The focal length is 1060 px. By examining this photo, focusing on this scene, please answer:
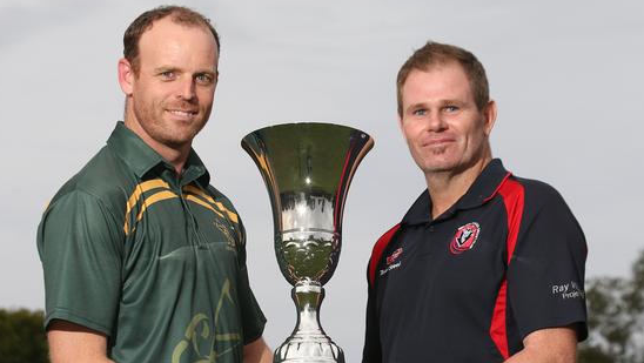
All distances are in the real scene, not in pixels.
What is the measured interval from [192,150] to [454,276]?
150cm

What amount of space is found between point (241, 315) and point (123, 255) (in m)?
0.93

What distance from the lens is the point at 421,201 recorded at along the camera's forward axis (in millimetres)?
5627

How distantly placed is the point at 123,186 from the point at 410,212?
1573 millimetres

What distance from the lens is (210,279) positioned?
16.4 ft

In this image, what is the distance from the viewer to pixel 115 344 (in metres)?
4.78

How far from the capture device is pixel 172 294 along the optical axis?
482 centimetres

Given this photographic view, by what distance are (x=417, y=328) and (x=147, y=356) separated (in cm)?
127

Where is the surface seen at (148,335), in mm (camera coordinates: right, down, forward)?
(-785, 697, 4796)

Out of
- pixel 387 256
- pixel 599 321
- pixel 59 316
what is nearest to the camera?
pixel 59 316

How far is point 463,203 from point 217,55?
4.64ft

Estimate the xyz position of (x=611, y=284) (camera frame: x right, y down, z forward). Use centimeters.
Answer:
(1570, 561, 5754)

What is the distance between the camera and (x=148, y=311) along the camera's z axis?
481cm

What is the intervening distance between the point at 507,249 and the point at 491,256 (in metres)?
0.08

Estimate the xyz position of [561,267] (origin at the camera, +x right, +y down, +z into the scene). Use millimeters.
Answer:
(1077, 386, 4780)

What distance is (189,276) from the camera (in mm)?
4907

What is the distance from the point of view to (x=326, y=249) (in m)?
5.28

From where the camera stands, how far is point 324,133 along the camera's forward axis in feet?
17.3

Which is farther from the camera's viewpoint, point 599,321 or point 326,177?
point 599,321

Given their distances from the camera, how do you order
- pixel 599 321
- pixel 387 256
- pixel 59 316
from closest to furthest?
pixel 59 316 < pixel 387 256 < pixel 599 321

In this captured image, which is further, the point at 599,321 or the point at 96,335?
the point at 599,321

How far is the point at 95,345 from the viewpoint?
15.1 ft
